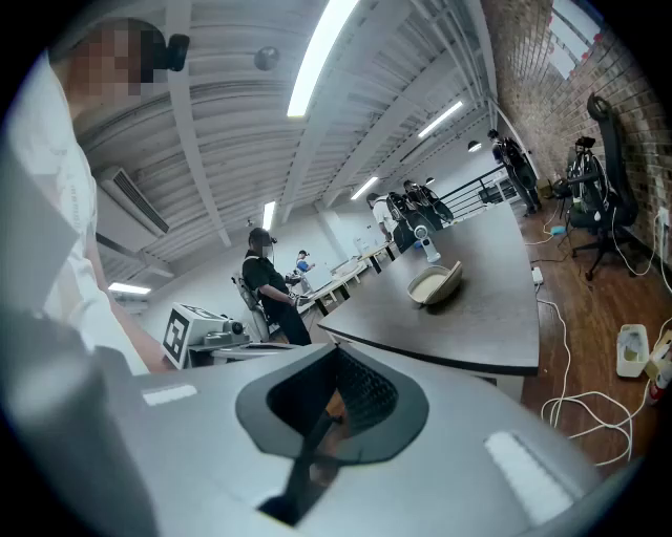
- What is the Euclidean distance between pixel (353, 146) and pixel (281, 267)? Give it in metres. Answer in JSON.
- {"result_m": 3.6}
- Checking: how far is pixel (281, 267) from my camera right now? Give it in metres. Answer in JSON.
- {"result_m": 4.3}
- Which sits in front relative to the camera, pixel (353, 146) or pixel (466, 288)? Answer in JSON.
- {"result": "pixel (466, 288)"}
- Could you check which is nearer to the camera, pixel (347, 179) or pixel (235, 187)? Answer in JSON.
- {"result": "pixel (235, 187)"}
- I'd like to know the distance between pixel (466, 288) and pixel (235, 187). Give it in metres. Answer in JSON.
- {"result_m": 3.4}
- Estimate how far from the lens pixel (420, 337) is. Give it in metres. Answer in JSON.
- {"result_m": 0.3}
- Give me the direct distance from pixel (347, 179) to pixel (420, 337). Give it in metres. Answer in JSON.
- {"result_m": 4.5}
